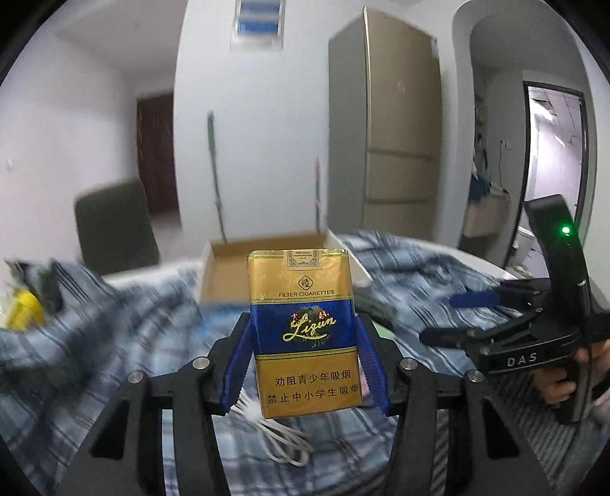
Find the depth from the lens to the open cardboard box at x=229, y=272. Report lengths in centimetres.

I'd say 41.2 centimetres.

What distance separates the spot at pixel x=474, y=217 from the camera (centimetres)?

I'd say 154.7 centimetres.

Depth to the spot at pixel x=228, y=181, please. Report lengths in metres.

Roughly 1.320 metres.

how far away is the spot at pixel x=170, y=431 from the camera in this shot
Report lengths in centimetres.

About 14.8 centimetres.

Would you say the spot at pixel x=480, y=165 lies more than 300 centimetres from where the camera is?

no

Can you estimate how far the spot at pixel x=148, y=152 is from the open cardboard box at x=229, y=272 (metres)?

About 4.052 metres apart.

